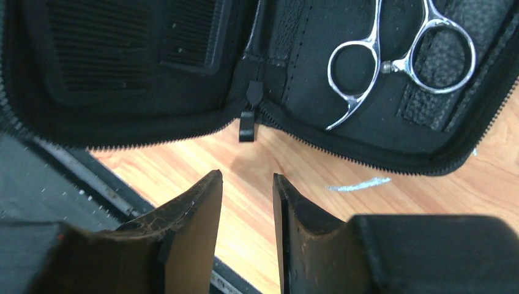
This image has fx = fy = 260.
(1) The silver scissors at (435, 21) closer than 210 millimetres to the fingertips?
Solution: Yes
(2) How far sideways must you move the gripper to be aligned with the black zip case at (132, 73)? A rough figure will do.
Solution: Left by 4 centimetres
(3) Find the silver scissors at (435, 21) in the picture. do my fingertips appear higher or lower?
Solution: Lower
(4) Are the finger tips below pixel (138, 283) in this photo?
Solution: No
